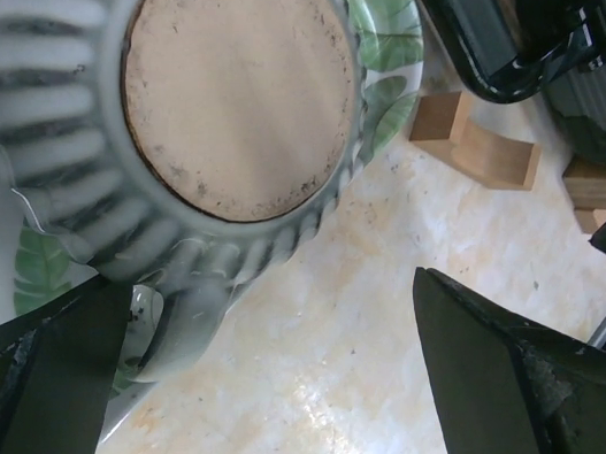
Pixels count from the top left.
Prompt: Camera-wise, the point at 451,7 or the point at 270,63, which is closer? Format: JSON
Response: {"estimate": "point at 270,63"}

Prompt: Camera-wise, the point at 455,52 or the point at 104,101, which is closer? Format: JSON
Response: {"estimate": "point at 104,101"}

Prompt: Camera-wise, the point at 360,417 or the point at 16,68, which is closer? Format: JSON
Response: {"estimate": "point at 16,68"}

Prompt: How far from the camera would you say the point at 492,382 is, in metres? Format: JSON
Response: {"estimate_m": 0.100}

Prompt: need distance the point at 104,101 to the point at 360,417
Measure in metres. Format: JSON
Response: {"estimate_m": 0.217}

